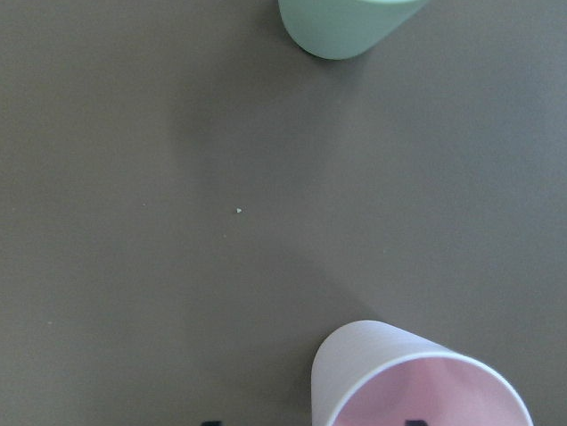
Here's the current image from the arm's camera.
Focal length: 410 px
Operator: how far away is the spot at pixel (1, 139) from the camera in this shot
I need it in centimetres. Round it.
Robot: Looks like 20 cm.
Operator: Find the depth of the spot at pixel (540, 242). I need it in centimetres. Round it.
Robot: About 22 cm from the camera.
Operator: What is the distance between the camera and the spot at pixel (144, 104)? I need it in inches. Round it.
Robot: The depth is 8 in.
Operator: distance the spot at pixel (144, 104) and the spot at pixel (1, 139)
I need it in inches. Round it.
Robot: Approximately 3 in.
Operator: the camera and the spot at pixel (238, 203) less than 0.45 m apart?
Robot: yes
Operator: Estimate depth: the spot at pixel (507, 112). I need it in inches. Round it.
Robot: 9 in or so.
